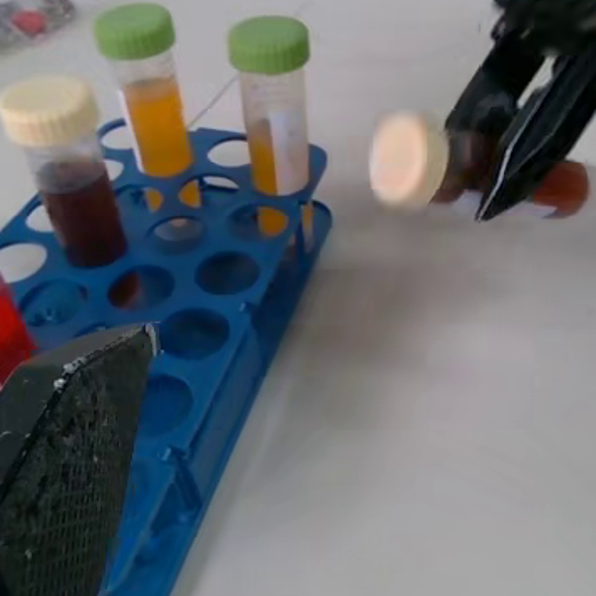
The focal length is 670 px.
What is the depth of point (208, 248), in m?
0.293
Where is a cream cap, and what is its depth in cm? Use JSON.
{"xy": [46, 111], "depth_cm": 23.7}
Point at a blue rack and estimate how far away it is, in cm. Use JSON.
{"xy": [221, 280], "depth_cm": 28.9}
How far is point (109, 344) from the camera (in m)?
0.086
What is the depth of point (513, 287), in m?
0.329
